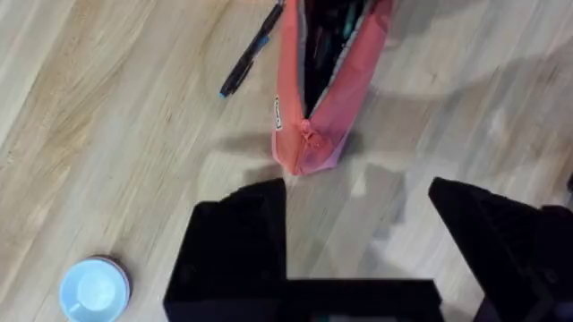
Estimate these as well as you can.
(1) Quick one: depth of pixel (96, 71)? Roughly is fine.
Solution: approx. 40 centimetres
(2) Quick one: depth of pixel (136, 197)? Roughly is fine.
Solution: approx. 40 centimetres
(3) Quick one: depth of pixel (473, 94)? Roughly is fine.
Solution: approx. 39 centimetres
(4) Quick one: depth of pixel (380, 256)? Roughly is fine.
Solution: approx. 39 centimetres
(5) Quick one: depth of pixel (221, 129)? Roughly is fine.
Solution: approx. 40 centimetres
(6) Quick one: depth of pixel (136, 96)? Roughly is fine.
Solution: approx. 40 centimetres
